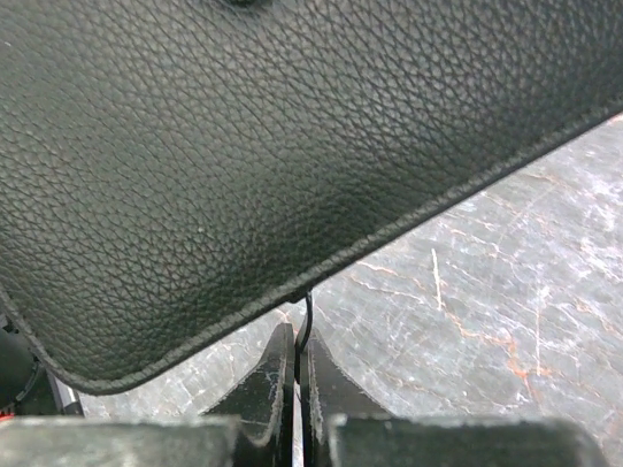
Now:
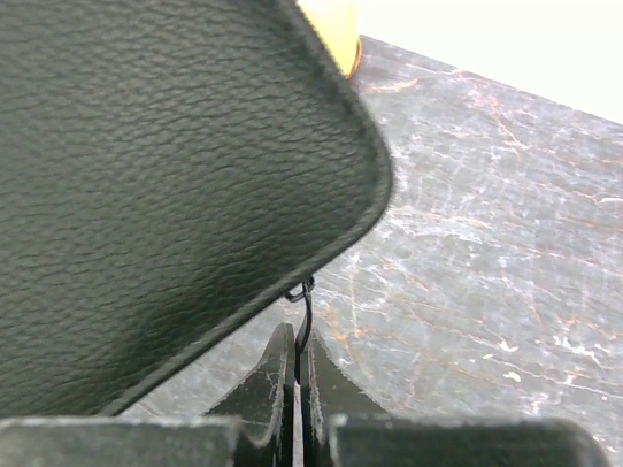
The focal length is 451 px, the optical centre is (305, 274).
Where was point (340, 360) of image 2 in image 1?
[518, 395]
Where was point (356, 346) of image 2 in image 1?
[537, 385]
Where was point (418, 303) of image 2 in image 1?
[617, 355]
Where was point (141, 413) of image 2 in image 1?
hidden
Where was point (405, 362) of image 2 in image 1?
[594, 416]
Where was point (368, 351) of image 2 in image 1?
[551, 393]
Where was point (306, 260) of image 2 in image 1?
moved
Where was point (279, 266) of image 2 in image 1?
moved
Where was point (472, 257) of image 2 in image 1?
out of view
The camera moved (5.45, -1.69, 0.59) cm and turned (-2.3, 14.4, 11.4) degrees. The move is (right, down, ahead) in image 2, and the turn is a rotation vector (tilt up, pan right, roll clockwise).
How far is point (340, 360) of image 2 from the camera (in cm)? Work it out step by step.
Match in image 1: (518, 395)
Lens distortion: small
Without the rotation = (518, 395) rotated by (2.3, -14.4, -11.4) degrees = (407, 337)
Parallax in x = 407 − 340 = 67 px
Pixels from centre = 407 − 305 = 102 px
Depth = (focal length × move right − pixels from centre × move ahead) / parallax = (451 × 5.45 − 102 × 0.59) / 67 = (2457.95 − 60.18) / 67 = 2397.77 / 67 = 35.8 cm
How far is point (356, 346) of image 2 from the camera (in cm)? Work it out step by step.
Match in image 1: (537, 385)
Lens distortion: small
Without the rotation = (537, 385) rotated by (2.3, -14.4, -11.4) degrees = (421, 324)
Parallax in x = 421 − 356 = 65 px
Pixels from centre = 421 − 305 = 116 px
Depth = (focal length × move right − pixels from centre × move ahead) / parallax = (451 × 5.45 − 116 × 0.59) / 65 = (2457.95 − 68.44) / 65 = 2389.51 / 65 = 36.8 cm
